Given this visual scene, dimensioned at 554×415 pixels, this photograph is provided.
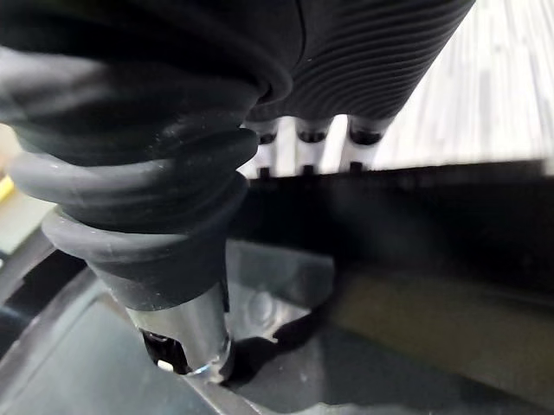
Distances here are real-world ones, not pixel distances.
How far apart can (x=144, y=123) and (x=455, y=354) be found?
106mm

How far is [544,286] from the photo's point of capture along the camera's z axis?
8.5 cm

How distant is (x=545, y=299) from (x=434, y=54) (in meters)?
0.088

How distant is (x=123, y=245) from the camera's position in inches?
2.43

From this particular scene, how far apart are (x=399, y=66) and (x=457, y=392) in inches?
3.65

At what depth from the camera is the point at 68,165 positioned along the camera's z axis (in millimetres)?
46

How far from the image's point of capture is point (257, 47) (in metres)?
0.042

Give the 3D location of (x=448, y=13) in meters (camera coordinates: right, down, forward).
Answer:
(0.042, -0.049, 0.061)

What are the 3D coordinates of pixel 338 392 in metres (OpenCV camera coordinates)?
(0.023, 0.058, 0.087)

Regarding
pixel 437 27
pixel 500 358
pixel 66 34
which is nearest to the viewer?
pixel 66 34

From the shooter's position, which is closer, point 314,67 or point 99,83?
point 99,83

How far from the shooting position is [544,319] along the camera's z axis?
79mm

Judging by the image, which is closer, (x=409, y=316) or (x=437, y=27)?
(x=437, y=27)

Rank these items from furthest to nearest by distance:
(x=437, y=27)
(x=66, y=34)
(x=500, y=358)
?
(x=500, y=358), (x=437, y=27), (x=66, y=34)

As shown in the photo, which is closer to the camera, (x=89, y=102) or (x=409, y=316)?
(x=89, y=102)

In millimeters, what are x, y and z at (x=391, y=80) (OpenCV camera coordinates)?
(33, -37, 70)

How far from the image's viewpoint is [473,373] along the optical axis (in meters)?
0.077

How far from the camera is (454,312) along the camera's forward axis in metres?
0.091

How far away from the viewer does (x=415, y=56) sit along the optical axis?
0.201 feet

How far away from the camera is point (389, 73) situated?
0.067m

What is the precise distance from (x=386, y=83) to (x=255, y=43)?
0.149 feet
